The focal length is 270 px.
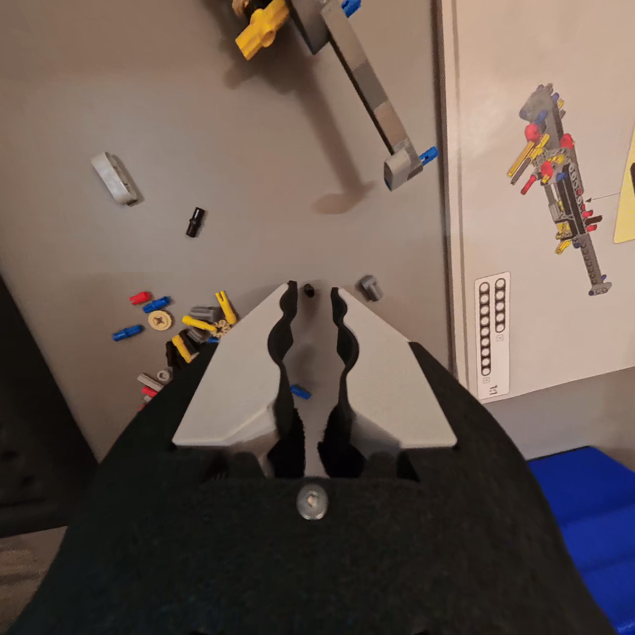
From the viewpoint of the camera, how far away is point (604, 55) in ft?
0.450

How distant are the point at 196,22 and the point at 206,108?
0.108ft

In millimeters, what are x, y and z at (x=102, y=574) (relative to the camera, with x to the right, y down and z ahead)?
(-33, 40, 41)

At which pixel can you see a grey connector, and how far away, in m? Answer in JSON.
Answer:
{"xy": [370, 288], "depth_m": 0.165}

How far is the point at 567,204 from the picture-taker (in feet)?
0.531

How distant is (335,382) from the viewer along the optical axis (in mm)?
192

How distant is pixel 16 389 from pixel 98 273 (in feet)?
0.271

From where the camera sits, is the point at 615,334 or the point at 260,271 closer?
the point at 260,271

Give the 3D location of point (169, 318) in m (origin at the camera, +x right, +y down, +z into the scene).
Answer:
(-0.090, 0.001, 0.162)

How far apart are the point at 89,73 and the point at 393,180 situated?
15.0cm

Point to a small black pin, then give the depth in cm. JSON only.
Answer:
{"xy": [309, 290], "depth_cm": 16.4}

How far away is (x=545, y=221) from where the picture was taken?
164mm

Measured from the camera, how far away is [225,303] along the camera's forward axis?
6.35 inches

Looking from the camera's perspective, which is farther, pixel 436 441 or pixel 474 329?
pixel 474 329

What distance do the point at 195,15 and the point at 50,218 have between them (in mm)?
123

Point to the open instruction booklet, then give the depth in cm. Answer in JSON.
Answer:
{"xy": [549, 326], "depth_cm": 19.0}

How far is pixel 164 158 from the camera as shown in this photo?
0.138m

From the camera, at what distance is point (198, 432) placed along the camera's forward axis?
6.5 centimetres

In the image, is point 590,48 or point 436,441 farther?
point 590,48

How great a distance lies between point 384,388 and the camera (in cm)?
7.7
